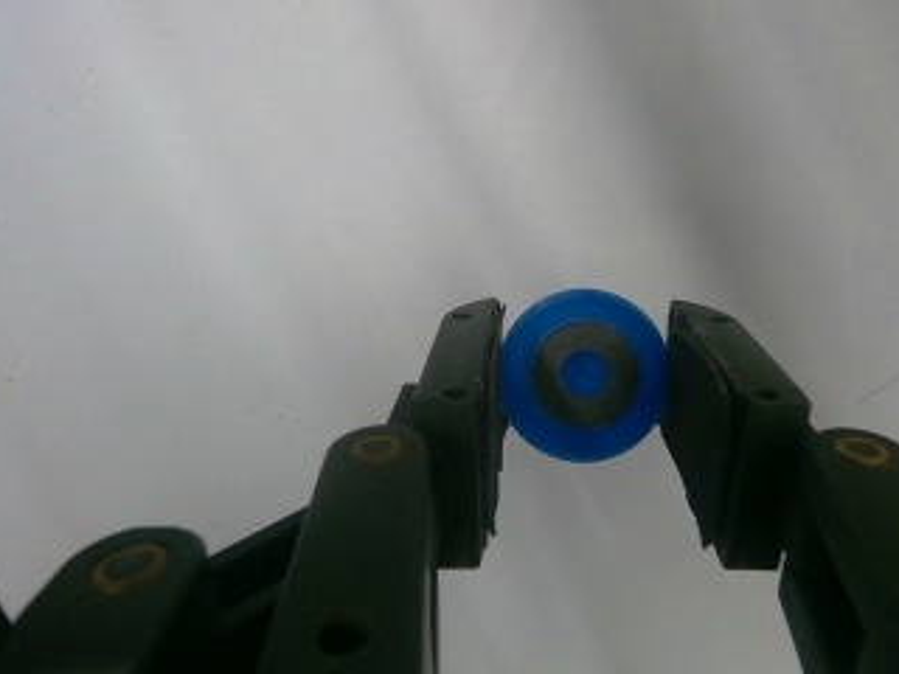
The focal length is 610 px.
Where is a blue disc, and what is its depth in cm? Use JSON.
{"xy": [582, 344], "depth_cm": 9.0}
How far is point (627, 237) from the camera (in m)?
0.157
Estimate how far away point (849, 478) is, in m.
0.066
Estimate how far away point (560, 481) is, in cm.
15.8
